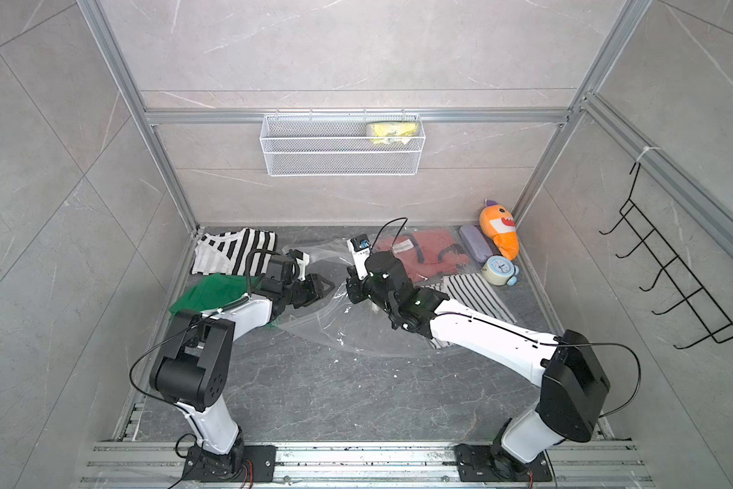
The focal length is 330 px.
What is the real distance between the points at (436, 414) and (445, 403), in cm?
3.8
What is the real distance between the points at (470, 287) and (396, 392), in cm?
41.4
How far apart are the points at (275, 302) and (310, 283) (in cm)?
16.0
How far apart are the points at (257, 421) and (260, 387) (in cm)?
8.1
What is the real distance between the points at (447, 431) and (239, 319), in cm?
57.3
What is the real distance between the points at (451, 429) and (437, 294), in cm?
40.8
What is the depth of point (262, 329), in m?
0.966
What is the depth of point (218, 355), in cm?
48.6
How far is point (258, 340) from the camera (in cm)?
94.1
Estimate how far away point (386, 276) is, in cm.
60.2
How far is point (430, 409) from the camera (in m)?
0.829
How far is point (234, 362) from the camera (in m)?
0.903
